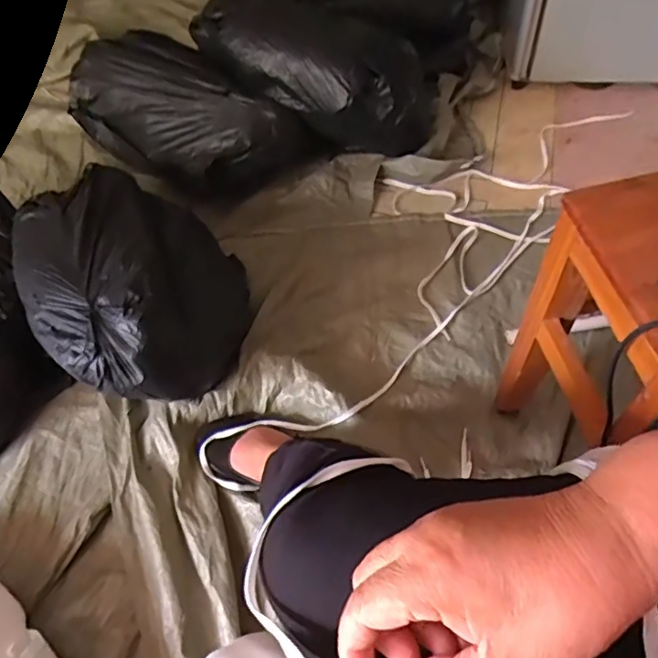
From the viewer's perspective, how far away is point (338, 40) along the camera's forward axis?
41.46 inches

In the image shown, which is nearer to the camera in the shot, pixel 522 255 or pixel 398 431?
pixel 398 431

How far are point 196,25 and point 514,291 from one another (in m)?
0.780

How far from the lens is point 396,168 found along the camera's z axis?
1139 millimetres

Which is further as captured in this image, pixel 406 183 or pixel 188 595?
pixel 406 183

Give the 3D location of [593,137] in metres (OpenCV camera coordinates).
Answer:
(0.591, -0.428, 1.257)

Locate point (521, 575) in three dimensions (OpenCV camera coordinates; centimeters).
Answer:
(7.9, 10.1, 23.0)

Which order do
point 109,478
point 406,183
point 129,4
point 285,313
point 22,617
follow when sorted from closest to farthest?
point 22,617 → point 109,478 → point 285,313 → point 406,183 → point 129,4

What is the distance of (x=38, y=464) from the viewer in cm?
87.6

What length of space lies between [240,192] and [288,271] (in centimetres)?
22.0

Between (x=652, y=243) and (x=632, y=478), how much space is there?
1.018 feet

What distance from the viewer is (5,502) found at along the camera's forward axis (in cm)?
84.0

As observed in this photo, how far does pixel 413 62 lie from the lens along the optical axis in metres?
1.022

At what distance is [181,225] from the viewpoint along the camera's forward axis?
917mm

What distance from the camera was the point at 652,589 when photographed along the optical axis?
22.5 cm

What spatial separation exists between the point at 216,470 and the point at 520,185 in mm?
824

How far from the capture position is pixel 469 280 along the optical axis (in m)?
1.065

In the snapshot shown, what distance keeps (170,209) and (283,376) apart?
34.7cm

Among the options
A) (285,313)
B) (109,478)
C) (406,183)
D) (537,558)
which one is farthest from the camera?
(406,183)

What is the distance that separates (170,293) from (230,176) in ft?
1.358

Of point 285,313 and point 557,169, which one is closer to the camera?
point 285,313

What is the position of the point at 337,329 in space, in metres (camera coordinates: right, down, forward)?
(0.015, 0.001, 0.951)

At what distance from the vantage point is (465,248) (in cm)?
106.2
